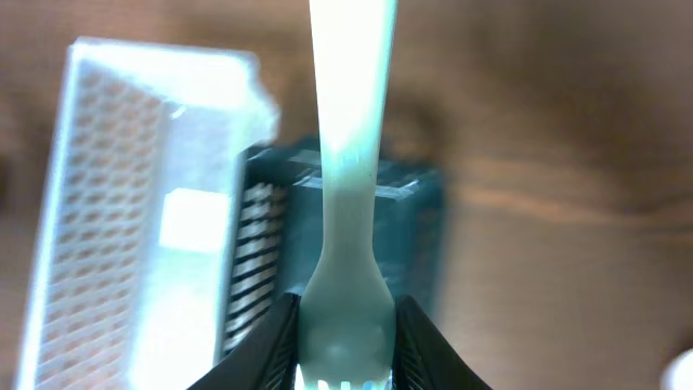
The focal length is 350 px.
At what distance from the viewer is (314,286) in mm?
93

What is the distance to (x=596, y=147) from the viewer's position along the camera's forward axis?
0.878 ft

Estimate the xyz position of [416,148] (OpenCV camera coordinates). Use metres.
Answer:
(0.059, -0.036, 0.285)

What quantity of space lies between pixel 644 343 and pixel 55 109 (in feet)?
1.76

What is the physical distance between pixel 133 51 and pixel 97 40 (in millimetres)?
149

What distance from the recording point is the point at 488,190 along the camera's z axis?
27.7 cm

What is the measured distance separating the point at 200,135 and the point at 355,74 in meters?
0.26

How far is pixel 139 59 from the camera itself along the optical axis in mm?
226

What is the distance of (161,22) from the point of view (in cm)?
31.5

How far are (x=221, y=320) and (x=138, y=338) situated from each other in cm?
15.2

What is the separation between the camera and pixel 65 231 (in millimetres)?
231

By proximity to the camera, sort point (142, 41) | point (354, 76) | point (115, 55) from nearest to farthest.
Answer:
1. point (354, 76)
2. point (115, 55)
3. point (142, 41)

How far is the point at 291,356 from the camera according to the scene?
0.09 m

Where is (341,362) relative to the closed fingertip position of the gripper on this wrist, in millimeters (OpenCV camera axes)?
(0, 8, -6)

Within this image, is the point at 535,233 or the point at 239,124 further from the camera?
the point at 239,124

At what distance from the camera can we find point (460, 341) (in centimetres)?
27.7

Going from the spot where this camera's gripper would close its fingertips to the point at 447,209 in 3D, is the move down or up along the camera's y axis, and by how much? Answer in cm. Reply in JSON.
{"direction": "up", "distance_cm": 2.2}

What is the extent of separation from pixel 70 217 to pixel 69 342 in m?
0.09

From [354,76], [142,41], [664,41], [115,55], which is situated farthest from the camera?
[142,41]

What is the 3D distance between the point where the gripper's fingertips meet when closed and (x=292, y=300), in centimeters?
1.5

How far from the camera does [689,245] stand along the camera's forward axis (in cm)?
25.8

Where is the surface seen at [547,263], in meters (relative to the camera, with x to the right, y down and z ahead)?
(0.158, 0.054, 0.270)

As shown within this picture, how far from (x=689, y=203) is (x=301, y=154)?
287 millimetres

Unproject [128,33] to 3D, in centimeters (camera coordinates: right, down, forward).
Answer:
(-19.7, -14.7, 31.9)

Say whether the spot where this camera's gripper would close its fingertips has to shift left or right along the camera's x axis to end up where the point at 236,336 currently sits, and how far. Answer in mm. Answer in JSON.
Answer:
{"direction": "left", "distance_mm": 71}

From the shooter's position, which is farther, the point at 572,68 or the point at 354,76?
the point at 572,68
